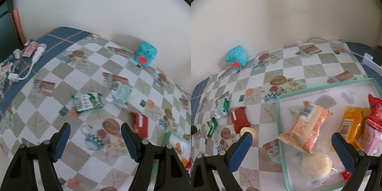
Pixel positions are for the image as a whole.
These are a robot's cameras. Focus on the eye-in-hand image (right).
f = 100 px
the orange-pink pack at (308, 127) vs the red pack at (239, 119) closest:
orange-pink pack
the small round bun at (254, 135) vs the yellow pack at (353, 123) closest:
yellow pack
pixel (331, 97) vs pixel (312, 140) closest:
pixel (312, 140)
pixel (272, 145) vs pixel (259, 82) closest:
pixel (272, 145)
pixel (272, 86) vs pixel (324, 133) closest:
pixel (324, 133)
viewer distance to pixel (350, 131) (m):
0.134
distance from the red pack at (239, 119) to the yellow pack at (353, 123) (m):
0.265
